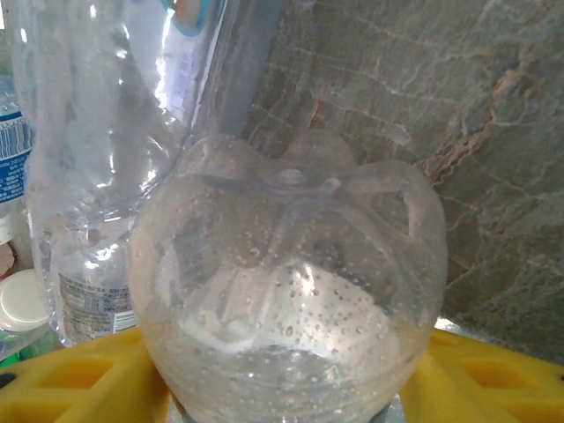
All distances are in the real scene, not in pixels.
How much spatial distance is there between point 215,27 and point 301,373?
0.099 metres

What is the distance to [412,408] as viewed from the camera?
0.081 m

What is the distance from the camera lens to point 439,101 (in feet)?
0.257

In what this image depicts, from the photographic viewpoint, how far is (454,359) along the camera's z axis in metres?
0.070

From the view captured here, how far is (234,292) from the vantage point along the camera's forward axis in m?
0.066

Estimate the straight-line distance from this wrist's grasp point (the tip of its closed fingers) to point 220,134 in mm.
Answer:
69

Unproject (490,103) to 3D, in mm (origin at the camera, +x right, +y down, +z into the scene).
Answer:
(44, -23, 73)

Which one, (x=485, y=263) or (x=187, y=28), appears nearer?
(x=485, y=263)

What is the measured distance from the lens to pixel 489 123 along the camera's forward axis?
0.074 metres

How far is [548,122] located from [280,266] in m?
0.061

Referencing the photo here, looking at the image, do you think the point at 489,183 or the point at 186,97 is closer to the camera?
the point at 489,183

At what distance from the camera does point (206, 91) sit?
11.6cm

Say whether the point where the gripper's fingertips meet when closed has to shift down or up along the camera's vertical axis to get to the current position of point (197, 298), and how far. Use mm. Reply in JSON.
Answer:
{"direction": "up", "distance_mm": 18}

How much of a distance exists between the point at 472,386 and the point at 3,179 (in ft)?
0.660

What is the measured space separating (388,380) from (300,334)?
22 millimetres

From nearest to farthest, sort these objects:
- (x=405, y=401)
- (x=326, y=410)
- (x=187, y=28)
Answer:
(x=326, y=410)
(x=405, y=401)
(x=187, y=28)

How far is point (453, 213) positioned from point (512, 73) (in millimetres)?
33

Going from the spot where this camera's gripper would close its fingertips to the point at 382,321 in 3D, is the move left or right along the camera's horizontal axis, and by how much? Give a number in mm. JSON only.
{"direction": "right", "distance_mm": 19}

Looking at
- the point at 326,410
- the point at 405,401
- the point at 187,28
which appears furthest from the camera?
the point at 187,28

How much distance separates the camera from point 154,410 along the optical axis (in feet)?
0.255

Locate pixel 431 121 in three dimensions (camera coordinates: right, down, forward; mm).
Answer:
(34, -21, 81)

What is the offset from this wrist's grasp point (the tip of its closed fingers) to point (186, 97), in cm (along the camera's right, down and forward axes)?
(-3.6, -7.5, 2.8)

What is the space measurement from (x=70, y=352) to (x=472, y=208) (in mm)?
96

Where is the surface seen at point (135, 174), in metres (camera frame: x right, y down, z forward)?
(-0.060, -0.013, 0.136)

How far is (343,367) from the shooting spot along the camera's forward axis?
0.214 feet

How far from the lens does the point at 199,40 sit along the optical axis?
11.0cm

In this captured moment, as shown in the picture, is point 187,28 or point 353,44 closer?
point 353,44
